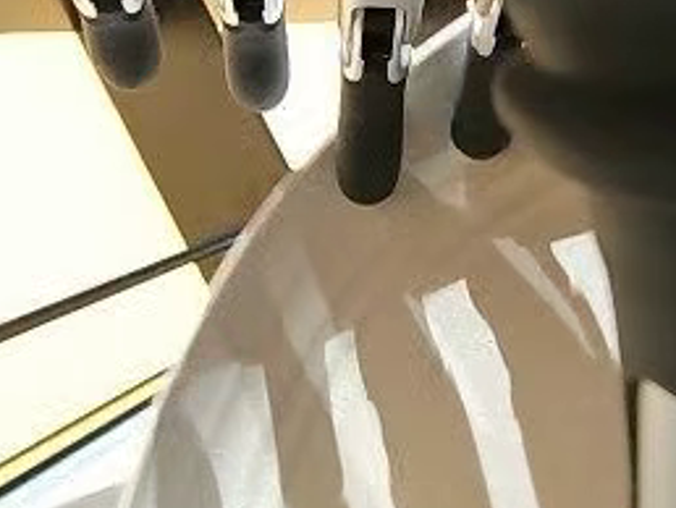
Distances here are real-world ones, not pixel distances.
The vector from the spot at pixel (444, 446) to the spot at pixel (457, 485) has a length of 0.9 centimeters.
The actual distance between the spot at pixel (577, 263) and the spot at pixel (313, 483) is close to 7.8 centimeters.
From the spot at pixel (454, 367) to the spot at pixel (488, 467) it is 2.3 centimeters.
